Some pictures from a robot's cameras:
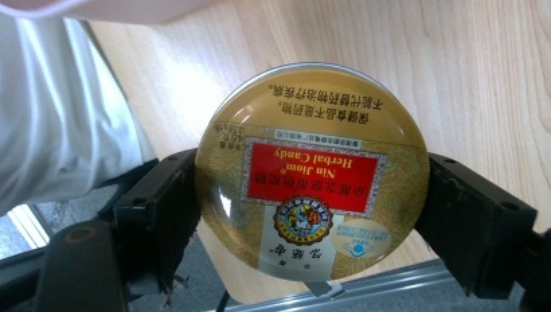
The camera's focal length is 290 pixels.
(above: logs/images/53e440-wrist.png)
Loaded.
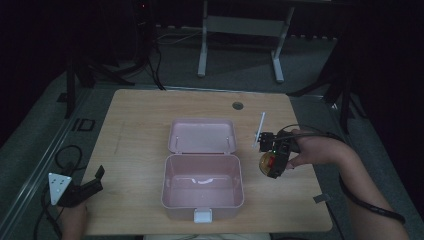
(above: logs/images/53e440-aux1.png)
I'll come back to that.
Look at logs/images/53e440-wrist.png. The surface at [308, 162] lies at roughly 7.8cm from the camera.
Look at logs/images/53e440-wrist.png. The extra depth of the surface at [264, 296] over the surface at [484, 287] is 27.2cm.
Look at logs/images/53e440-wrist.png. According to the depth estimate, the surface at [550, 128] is 26.1cm from the camera.
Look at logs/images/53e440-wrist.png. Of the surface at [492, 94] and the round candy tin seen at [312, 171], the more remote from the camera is the surface at [492, 94].
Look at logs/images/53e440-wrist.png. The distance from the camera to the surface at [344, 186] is 7.9cm.
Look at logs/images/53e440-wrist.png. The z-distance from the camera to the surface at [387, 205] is 8.1cm.
